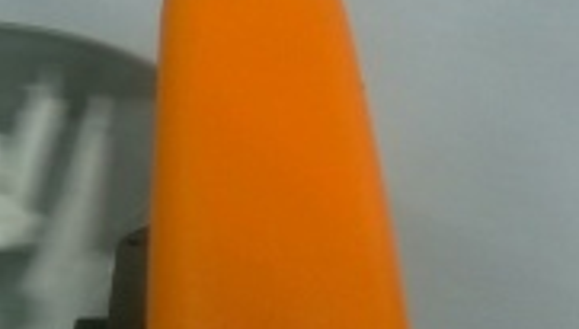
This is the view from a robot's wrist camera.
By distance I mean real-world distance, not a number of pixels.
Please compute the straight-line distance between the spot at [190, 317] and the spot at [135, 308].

approx. 2.2 cm

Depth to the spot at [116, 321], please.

approx. 9.0 cm

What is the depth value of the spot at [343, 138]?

approx. 8.8 cm

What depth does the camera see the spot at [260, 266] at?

approx. 7.5 cm

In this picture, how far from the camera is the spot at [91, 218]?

approx. 15.4 cm

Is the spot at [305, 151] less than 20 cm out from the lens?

yes

